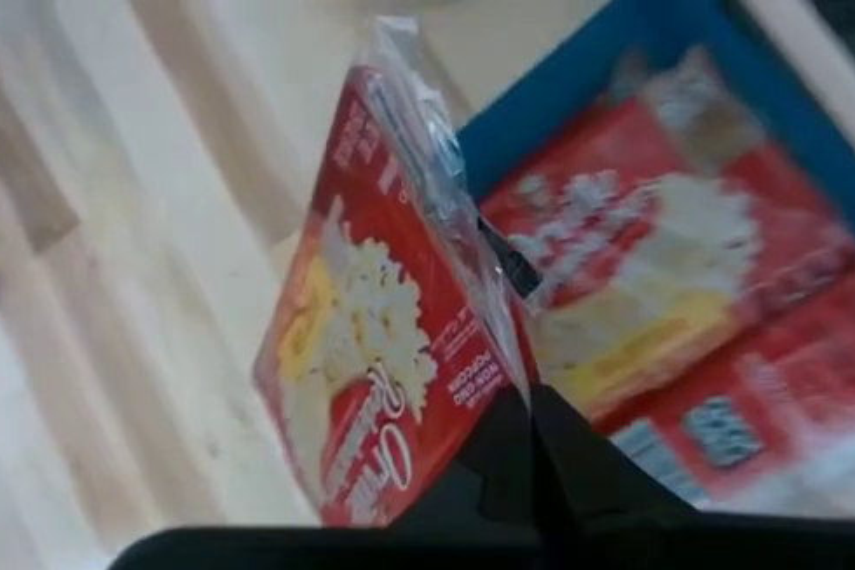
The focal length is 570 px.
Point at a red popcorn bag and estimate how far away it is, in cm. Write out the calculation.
Position in the image: (679, 246)
Opposite edges: (529, 306), (780, 152)
Span in the image = √((780 - 529)² + (306 - 152)²) = 294 px
Actual span ≈ 10.4 cm
Depth = focal length · actual span / span in the image = 570 · 10.4 / 294 = 20.2 cm
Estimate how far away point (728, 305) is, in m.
0.196
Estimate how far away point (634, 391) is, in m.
0.201
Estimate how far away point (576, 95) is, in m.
0.221
